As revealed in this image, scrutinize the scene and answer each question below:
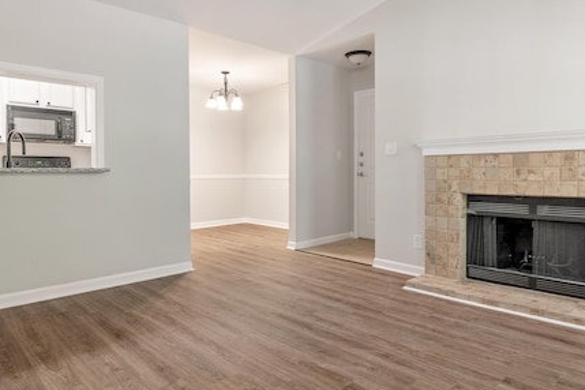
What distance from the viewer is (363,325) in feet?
8.76

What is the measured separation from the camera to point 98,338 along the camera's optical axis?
2.48m

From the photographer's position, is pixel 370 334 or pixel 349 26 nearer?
pixel 370 334

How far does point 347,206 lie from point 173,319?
143 inches

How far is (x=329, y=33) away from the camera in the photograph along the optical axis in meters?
4.61

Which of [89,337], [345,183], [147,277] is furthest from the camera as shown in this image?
[345,183]

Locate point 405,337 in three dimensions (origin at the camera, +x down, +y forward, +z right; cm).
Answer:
(89, 248, 71)

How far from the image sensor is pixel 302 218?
5.20 m

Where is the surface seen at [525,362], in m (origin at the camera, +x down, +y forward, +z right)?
(0.91, 2.19, 1.28)

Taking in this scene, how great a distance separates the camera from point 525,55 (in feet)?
10.4

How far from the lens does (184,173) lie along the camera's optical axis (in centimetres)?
407

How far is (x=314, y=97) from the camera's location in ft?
17.4

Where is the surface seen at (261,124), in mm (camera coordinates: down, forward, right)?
(-1387, 7518, -616)

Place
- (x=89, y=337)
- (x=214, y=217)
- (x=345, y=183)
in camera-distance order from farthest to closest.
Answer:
(x=214, y=217) → (x=345, y=183) → (x=89, y=337)

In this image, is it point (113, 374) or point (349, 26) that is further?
point (349, 26)

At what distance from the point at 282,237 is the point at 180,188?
8.01 ft

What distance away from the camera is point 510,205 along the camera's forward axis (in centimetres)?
337

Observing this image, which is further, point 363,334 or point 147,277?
point 147,277

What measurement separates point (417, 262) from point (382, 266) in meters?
0.41

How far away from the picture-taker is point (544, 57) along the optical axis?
10.1 ft

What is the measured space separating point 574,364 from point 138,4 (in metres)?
4.21

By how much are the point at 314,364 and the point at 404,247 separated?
7.13ft

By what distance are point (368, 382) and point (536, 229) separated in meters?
2.20
